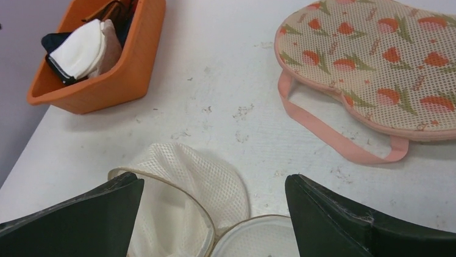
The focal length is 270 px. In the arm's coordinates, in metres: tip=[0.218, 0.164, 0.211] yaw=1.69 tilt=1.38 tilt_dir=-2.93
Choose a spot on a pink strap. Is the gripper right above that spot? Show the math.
Pink strap: pixel (351, 151)
Spot straight below the gripper: (289, 235)
Gap right in the image ≈ 0.091 m
Gap up in the image ≈ 0.092 m
Image right, in the arm's axes = (cos(yaw), sin(yaw)) = (cos(1.69), sin(1.69)) = (-0.119, 0.993)
Image up, in the arm's axes = (-sin(yaw), cos(yaw)) = (-0.993, -0.119)
Move = gap right × image right + gap up × image up = 0.091 × (-0.119, 0.993) + 0.092 × (-0.993, -0.119) = (-0.102, 0.079) m
Target = tip + move = (0.218, 0.164) + (-0.102, 0.079) = (0.116, 0.243) m
Distance to move = √((-0.102)² + 0.079²) = 0.129 m
Lined up (within 0.02 m)? 0.129 ≥ 0.02, so no
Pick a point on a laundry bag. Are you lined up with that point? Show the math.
Laundry bag: pixel (385, 54)
Spot straight below the gripper: (289, 235)
Gap right in the image ≈ 0.155 m
Gap up in the image ≈ 0.200 m
Image right, in the arm's axes = (cos(yaw), sin(yaw)) = (cos(1.69), sin(1.69)) = (-0.119, 0.993)
Image up, in the arm's axes = (-sin(yaw), cos(yaw)) = (-0.993, -0.119)
Move = gap right × image right + gap up × image up = 0.155 × (-0.119, 0.993) + 0.200 × (-0.993, -0.119) = (-0.217, 0.130) m
Target = tip + move = (0.218, 0.164) + (-0.217, 0.130) = (0.001, 0.294) m
Distance to move = √((-0.217)² + 0.130²) = 0.253 m
Lined up (within 0.02 m)? 0.253 ≥ 0.02, so no
